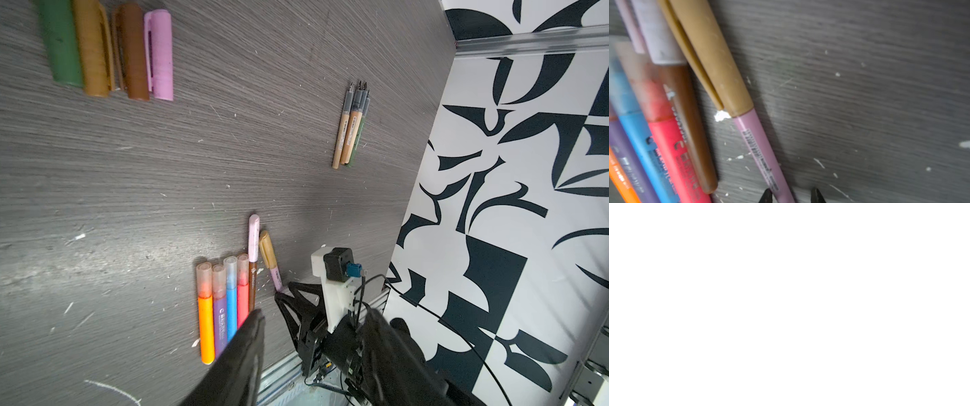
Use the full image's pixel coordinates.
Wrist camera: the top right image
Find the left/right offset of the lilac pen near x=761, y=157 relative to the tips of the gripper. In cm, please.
1.7 centimeters left

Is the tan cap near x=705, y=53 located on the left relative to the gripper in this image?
yes

